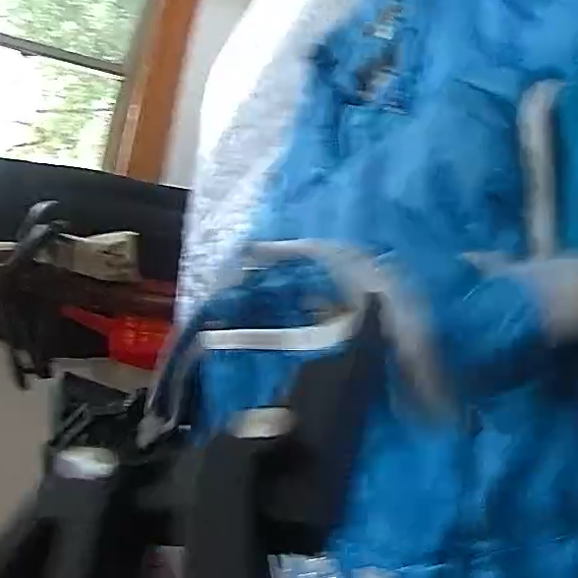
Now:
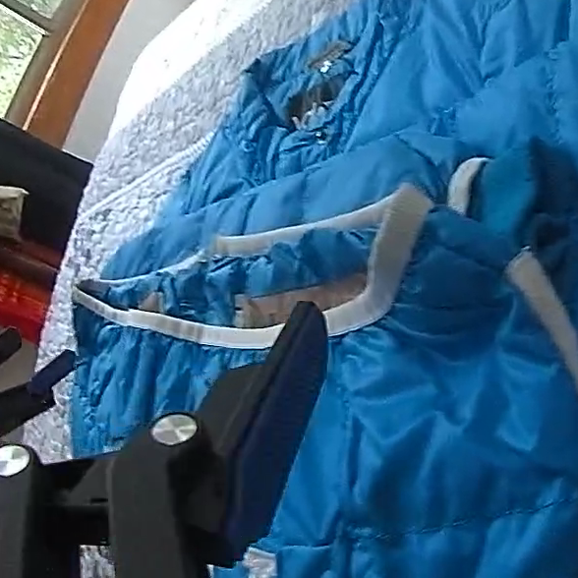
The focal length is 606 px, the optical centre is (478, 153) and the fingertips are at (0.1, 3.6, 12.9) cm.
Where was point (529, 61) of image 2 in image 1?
out of view
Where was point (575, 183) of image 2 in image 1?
out of view
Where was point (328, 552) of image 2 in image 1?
[444, 572]
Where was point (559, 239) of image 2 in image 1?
out of view
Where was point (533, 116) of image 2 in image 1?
out of view
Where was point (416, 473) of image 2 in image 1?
[536, 475]
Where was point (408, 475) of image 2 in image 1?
[527, 478]
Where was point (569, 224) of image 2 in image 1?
out of view
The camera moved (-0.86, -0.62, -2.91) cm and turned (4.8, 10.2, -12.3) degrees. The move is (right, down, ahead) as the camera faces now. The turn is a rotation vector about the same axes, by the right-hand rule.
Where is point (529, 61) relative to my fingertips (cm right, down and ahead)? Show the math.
In image 1: out of view, so can't triangulate
Estimated depth: about 23.8 cm
Right of the camera = (x - centre x) * depth / focal length = (529 - 478) * 23.8 / 606 = 2.0 cm
Down from the camera = (y - centre y) * depth / focal length = (61 - 153) * 23.8 / 606 = -3.6 cm
From the fingertips = (right, down, depth) - fingertips = (2.0, -3.6, 23.8) - (0.1, 3.6, 12.9) = (1.9, -7.2, 10.9) cm
Between the fingers? no
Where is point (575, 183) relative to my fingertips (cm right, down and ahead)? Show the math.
In image 1: out of view, so can't triangulate
Estimated depth: about 19.4 cm
Right of the camera = (x - centre x) * depth / focal length = (575 - 478) * 19.4 / 606 = 3.1 cm
Down from the camera = (y - centre y) * depth / focal length = (183 - 153) * 19.4 / 606 = 1.0 cm
From the fingertips = (right, down, depth) - fingertips = (3.1, 1.0, 19.4) - (0.1, 3.6, 12.9) = (3.0, -2.6, 6.5) cm
Between the fingers? no
